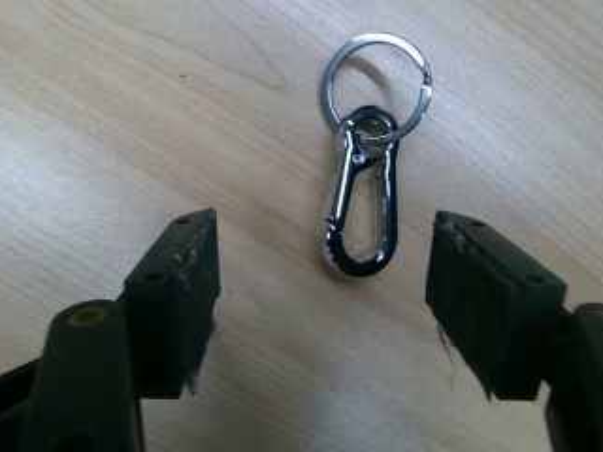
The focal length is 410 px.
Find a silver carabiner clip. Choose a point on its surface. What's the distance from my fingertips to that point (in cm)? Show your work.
Where the fingertips would meet: pixel (323, 249), depth ~ 11.2 cm
Silver carabiner clip: pixel (357, 161), depth ~ 11.9 cm
Forward = object depth - fingertip depth = 11.9 - 11.2 = 0.7 cm
Right of the fingertips ~ 1.0 cm
Down from the fingertips ~ -2.5 cm
Straight-line distance = sqrt(forward**2 + right**2 + down**2) = sqrt(0.7**2 + 1.0**2 + (-2.5)**2) = 2.8 cm
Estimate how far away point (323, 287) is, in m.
0.12
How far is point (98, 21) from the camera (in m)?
0.11
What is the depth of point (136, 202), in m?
0.12
